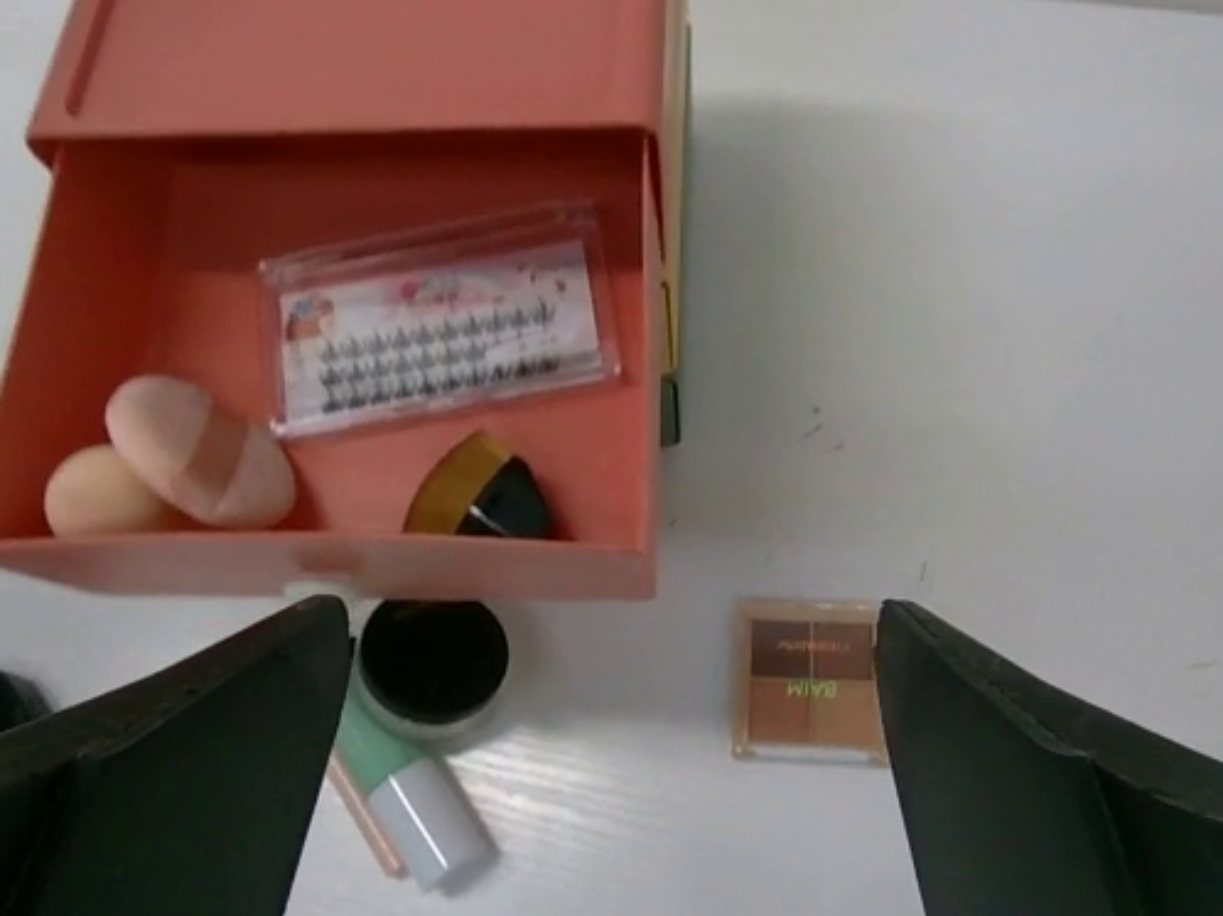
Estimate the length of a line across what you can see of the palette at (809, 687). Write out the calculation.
Physical size ≈ 6.6 cm
Opposite edges: (809, 602), (809, 757)
Apparent size = 757 − 602 = 155 px
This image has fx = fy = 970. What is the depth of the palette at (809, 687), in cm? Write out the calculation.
Depth = focal length × physical size ÷ apparent size = 970 × 6.6 ÷ 155 = 41.3 cm
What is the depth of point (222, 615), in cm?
45.2
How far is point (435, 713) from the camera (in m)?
0.39
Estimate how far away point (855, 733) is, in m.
0.40
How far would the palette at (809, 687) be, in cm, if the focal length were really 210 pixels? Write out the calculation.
Depth = focal length × physical size ÷ apparent size = 210 × 6.6 ÷ 155 = 8.9 cm
